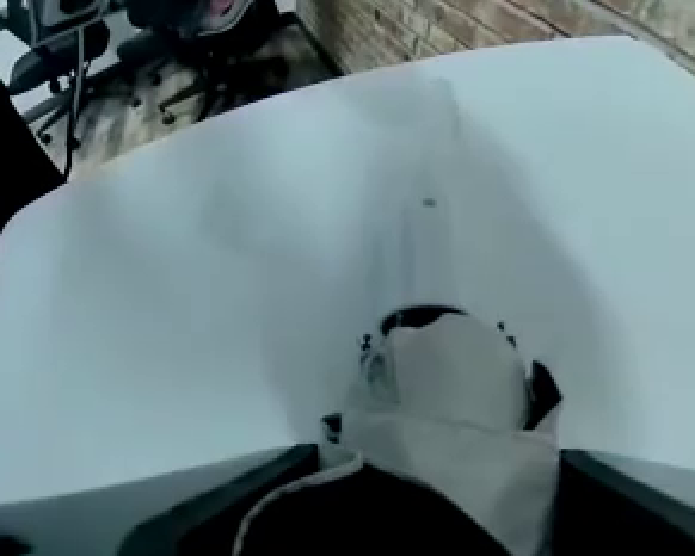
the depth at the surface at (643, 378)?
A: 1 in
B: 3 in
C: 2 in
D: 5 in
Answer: D: 5 in
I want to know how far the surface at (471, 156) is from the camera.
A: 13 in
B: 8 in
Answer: B: 8 in
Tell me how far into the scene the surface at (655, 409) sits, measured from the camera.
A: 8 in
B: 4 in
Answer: B: 4 in
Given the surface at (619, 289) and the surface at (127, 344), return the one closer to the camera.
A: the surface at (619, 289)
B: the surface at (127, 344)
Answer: A: the surface at (619, 289)
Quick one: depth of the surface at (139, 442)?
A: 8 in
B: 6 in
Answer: B: 6 in
